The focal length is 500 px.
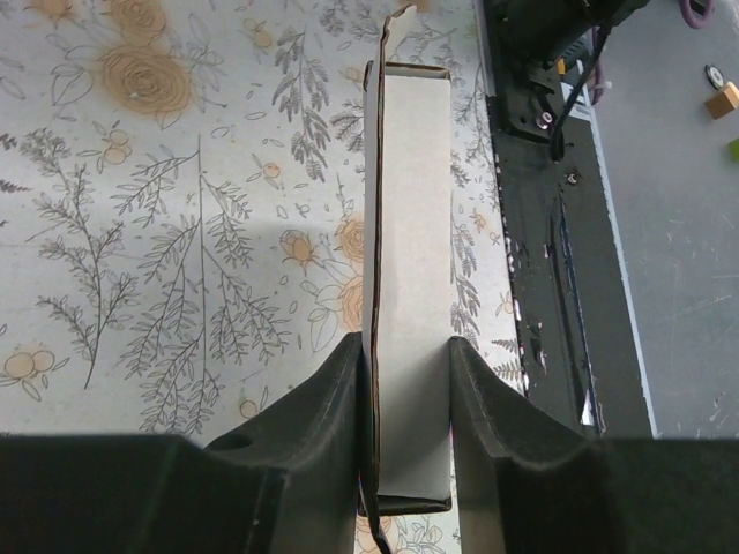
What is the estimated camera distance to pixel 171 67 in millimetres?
283

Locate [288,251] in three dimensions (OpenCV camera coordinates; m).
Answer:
(-0.044, -0.014, 0.281)

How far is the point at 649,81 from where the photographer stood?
512mm

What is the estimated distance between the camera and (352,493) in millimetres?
103

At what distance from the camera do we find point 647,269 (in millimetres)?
415

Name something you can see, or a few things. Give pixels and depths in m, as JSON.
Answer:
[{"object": "box", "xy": [411, 231], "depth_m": 0.144}]

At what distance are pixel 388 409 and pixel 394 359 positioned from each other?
0.043 ft

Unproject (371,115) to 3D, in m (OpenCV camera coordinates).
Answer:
(0.001, -0.049, 0.151)

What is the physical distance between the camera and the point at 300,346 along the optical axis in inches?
10.54

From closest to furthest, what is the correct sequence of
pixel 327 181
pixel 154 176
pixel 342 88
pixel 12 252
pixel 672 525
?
pixel 672 525
pixel 12 252
pixel 154 176
pixel 327 181
pixel 342 88

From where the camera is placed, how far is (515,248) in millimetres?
355

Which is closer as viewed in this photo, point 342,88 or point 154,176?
point 154,176

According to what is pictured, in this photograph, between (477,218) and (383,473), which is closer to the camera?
(383,473)

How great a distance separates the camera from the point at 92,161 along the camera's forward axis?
252 millimetres

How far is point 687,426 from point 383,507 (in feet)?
1.20

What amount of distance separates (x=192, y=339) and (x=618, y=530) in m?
0.24

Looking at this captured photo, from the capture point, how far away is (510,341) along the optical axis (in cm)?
32.9

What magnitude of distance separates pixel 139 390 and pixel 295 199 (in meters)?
0.13
